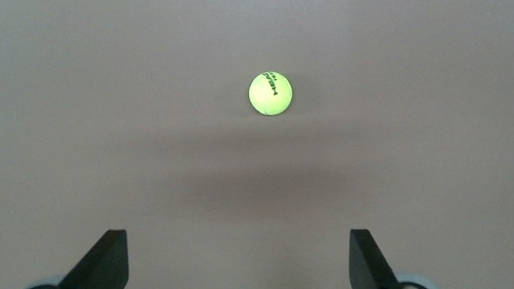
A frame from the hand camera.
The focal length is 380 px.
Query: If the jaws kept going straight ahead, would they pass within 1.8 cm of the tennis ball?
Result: no
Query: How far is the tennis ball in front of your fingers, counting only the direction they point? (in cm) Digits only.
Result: 39.7
